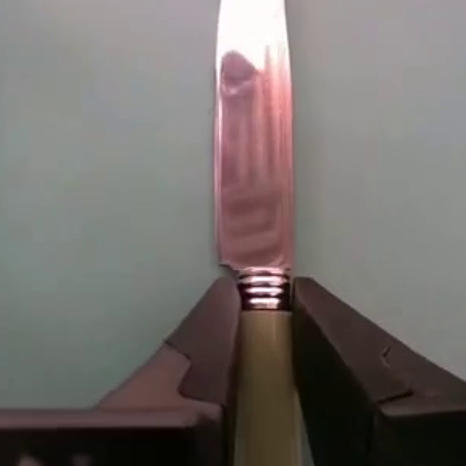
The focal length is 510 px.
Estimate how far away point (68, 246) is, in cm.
9.9
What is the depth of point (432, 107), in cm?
10.6
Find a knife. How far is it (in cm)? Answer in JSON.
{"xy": [255, 187], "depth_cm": 10.0}
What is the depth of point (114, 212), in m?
0.101
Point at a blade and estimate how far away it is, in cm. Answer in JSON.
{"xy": [252, 33], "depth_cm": 10.7}
